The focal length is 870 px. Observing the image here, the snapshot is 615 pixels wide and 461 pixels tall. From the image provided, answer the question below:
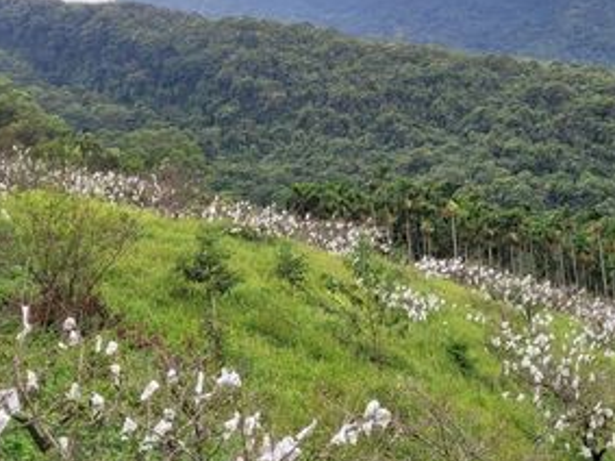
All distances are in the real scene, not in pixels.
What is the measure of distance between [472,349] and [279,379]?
863cm

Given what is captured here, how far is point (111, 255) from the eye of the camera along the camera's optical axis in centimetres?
1653

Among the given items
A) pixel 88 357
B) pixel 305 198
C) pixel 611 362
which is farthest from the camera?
pixel 305 198

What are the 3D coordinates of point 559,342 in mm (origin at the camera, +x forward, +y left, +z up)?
(28673, -7790, -3537)

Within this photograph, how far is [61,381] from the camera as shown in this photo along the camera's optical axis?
1131 centimetres

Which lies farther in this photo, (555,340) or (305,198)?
(305,198)

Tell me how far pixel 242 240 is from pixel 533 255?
3838 cm

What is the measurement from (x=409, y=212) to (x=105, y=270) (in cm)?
4361

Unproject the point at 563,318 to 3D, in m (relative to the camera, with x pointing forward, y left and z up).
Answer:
(34.74, -9.58, -3.37)

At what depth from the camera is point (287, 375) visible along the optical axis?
15.3 m

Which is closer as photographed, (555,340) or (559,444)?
(559,444)

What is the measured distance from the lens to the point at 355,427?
24.1 feet

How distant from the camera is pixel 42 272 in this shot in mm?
14843

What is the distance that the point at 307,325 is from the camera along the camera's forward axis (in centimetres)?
1838

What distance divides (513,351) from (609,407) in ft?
18.4

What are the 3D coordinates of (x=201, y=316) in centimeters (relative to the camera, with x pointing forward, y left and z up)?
(1688, 207, -167)

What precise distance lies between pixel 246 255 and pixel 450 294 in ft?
34.5

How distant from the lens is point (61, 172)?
31368 mm

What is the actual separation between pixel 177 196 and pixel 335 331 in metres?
21.2

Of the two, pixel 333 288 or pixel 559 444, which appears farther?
pixel 333 288

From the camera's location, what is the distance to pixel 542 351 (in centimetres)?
2362

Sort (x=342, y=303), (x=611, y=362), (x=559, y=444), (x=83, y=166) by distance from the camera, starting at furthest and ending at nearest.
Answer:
(x=83, y=166) → (x=611, y=362) → (x=342, y=303) → (x=559, y=444)

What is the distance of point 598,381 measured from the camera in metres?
19.3
